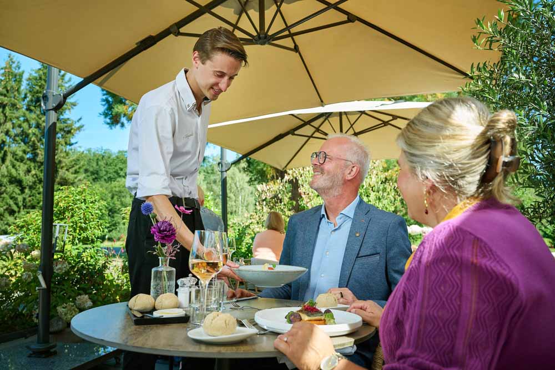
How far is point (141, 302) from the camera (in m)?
1.72
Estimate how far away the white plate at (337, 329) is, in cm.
154.7
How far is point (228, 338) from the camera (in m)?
1.35
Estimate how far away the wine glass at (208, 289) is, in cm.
161.6
